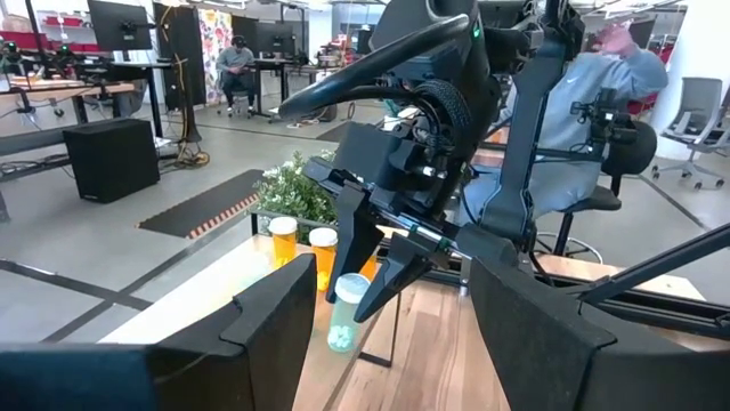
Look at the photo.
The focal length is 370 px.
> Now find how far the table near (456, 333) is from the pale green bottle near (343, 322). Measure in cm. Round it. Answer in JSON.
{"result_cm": 32}
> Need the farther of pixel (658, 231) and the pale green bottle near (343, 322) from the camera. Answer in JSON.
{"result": "pixel (658, 231)"}
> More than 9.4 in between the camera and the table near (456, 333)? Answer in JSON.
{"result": true}
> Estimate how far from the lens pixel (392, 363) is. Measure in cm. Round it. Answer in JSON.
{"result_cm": 49}
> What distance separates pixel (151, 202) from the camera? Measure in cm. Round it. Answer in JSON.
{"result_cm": 302}
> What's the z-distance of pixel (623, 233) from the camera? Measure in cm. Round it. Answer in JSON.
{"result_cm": 284}
